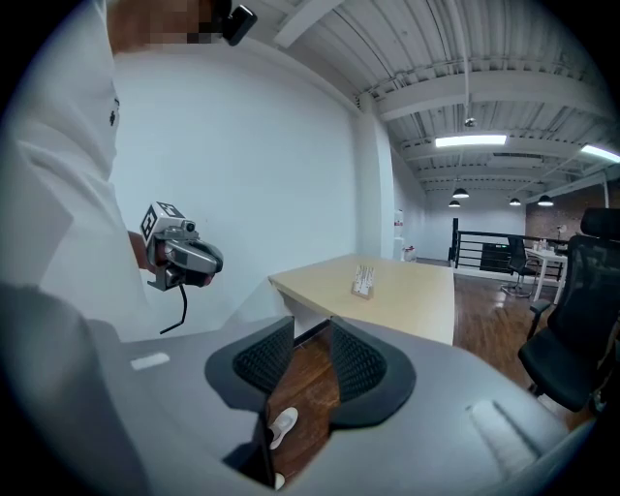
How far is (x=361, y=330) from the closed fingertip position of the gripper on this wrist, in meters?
0.04

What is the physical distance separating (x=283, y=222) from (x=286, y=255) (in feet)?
0.81

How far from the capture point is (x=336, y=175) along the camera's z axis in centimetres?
142.1

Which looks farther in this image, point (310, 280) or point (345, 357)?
point (310, 280)

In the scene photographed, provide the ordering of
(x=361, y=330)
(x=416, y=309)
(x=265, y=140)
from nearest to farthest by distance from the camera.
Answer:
(x=361, y=330) < (x=416, y=309) < (x=265, y=140)

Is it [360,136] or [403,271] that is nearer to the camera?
[403,271]

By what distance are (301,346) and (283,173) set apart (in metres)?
1.55

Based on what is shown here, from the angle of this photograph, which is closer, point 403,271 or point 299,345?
point 403,271

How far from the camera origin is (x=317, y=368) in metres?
1.02

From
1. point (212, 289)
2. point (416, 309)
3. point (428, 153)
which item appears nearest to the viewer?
point (416, 309)

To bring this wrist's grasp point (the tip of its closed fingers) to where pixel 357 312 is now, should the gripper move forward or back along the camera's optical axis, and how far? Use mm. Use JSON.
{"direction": "forward", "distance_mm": 437}

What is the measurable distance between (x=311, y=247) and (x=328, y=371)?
106.6 centimetres

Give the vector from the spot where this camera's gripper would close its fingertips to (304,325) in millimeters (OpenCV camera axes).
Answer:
(-56, 690, 1153)

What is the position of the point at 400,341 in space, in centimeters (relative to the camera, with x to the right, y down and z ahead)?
(5.1, 5.5, 6.7)

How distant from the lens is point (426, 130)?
2.03m

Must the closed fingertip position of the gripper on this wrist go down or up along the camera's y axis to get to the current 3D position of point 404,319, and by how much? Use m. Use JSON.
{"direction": "down", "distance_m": 0.224}

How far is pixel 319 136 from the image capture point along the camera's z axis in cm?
122.0

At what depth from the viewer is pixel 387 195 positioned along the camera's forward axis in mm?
1728

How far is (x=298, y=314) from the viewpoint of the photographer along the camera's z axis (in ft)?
3.95

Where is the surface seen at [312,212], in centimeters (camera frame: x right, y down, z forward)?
(0.8, -28.6, 123.0)

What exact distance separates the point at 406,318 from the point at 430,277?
0.55 m

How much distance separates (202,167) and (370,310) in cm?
111.9

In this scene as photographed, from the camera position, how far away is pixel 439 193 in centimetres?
415.5

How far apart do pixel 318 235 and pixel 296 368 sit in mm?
1173

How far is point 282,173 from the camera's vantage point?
1.01m

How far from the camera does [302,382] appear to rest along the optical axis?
892mm

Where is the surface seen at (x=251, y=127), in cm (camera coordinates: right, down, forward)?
(-41.3, -81.7, 80.1)
